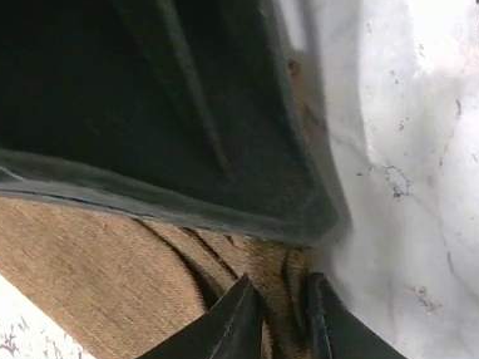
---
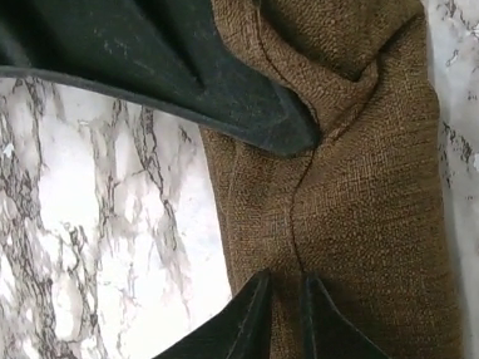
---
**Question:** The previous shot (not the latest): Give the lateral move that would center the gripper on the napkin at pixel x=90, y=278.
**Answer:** Left: 8.0 centimeters

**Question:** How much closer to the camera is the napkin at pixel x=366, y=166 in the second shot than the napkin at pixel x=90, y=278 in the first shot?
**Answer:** 5.7 centimeters

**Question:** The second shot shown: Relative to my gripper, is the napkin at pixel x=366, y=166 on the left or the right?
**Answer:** Right

